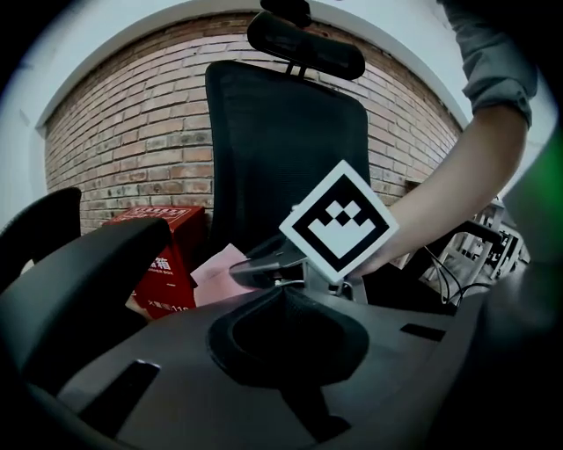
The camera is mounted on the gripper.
the cloth at pixel 216,269 or pixel 388,146 farther away: pixel 388,146
distance from camera to pixel 380,223: 8.7cm
camera-nearest of pixel 284,148 and pixel 222,139: pixel 222,139
pixel 340,243 depth: 9.7cm
shallower of pixel 366,192 and pixel 270,180: pixel 366,192
distance the cloth at pixel 216,269 to pixel 222,139: 25.0cm
